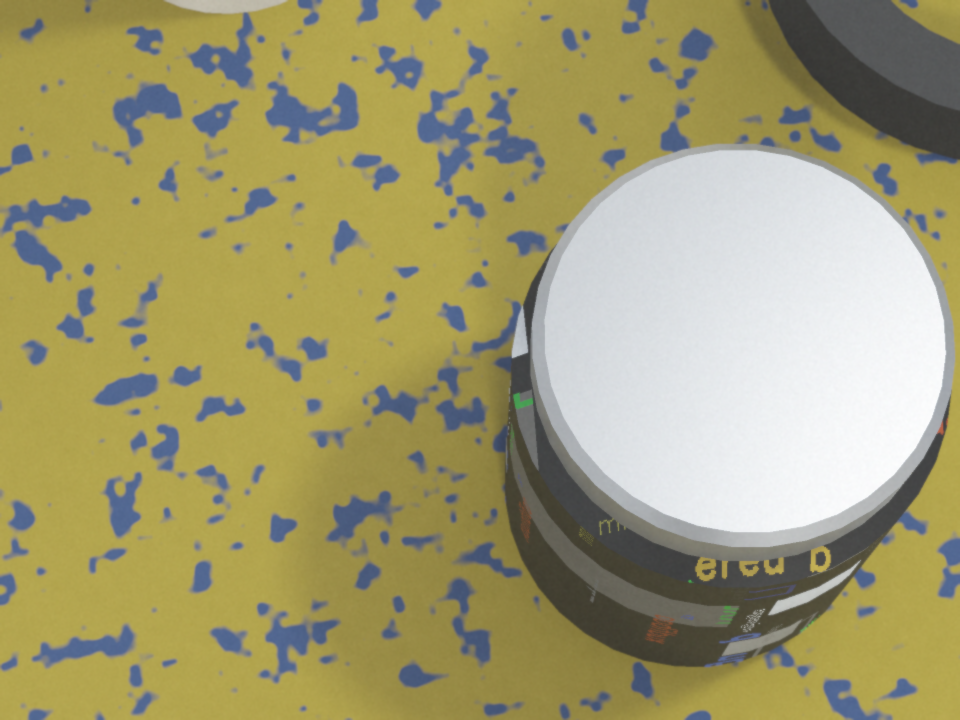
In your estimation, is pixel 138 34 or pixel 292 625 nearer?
pixel 292 625

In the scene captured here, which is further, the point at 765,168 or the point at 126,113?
the point at 126,113

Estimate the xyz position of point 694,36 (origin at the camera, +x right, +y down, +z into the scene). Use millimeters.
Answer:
(47, -72, 511)

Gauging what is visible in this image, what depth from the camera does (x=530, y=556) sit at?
455 mm

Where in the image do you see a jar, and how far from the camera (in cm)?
(722, 401), 37.5 cm

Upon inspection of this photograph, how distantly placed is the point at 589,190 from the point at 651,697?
0.110 meters

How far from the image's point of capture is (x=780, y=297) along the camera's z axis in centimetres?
38.0

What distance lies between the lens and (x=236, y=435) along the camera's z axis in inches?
19.04

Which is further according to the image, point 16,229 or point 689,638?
point 16,229

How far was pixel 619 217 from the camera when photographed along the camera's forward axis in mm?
384

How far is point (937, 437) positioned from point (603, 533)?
0.195 ft

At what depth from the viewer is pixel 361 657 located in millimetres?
470

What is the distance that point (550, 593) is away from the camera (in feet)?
1.510

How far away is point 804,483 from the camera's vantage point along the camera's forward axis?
0.371m

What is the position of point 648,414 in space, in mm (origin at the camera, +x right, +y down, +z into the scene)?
(27, 9, 374)

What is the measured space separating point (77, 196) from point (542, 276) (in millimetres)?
140

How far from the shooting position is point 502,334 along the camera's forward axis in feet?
1.609

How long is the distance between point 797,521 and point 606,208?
0.061 m
